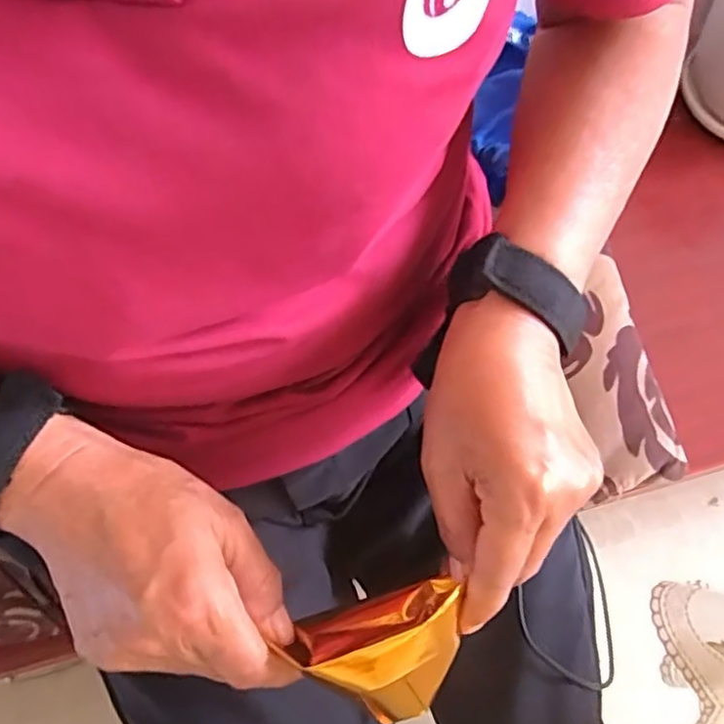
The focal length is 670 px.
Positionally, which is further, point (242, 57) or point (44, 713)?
point (44, 713)

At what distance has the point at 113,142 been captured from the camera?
0.597 ft

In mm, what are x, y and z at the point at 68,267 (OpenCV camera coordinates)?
(-84, -27, 205)

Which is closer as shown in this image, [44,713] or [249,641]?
[249,641]

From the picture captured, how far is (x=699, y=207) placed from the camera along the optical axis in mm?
645

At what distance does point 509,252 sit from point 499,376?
0.053 metres

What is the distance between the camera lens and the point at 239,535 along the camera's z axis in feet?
0.929

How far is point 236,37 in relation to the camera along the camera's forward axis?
17.0 cm

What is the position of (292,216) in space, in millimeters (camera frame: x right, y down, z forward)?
(-20, -44, 209)

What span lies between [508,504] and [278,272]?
0.387ft

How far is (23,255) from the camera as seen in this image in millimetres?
198

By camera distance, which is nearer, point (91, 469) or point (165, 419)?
point (91, 469)

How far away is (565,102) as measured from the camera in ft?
1.001

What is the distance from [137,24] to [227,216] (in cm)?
5.3

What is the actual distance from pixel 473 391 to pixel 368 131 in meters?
0.110

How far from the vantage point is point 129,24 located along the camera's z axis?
0.555 ft

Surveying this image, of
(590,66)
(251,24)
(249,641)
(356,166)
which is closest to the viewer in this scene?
(251,24)

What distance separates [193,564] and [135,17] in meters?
0.183

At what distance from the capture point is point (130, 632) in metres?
0.253

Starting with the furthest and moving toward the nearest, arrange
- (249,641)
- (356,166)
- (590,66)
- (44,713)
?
(44,713), (590,66), (249,641), (356,166)

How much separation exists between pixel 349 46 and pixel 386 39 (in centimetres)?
1.0

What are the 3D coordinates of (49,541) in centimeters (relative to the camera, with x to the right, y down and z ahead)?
(-12.2, 7.2, 27.2)

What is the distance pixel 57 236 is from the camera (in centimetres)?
19.5
